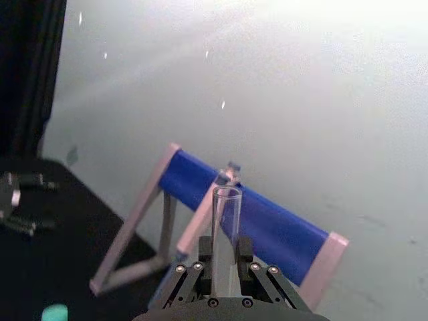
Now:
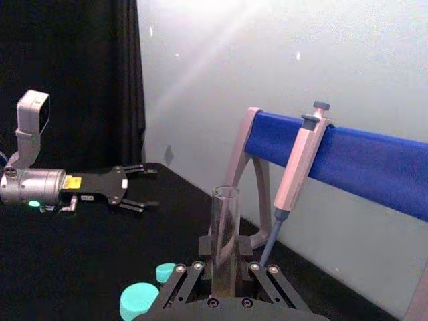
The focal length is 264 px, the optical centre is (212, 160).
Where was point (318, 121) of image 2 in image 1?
[229, 180]
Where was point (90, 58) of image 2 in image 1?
out of view
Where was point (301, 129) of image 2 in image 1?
[214, 183]
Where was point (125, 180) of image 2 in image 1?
[17, 194]
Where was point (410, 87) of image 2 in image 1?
[301, 162]
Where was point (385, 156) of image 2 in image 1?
[274, 223]
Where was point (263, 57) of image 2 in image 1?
[192, 92]
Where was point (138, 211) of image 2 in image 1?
[27, 233]
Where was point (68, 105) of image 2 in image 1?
out of view
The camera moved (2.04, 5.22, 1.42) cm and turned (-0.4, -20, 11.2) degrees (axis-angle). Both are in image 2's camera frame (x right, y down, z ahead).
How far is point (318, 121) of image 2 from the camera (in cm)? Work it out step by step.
In image 1: (229, 180)
Lens distortion: small
Corrected for the turn = (229, 180) rotated by (0.4, 20, -11.2) degrees = (331, 166)
Disparity in y = 166 − 121 = 45 px
Pixels from centre = 166 − 160 = 6 px
Depth = (focal length × move down − pixels from centre × move ahead) / disparity = (264 × 5.22 − 6 × 1.42) / 45 = (1378.08 − 8.52) / 45 = 1369.56 / 45 = 30.4 cm
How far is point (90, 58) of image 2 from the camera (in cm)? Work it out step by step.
In image 1: out of view, so can't triangulate
Depth ≈ 91.4 cm
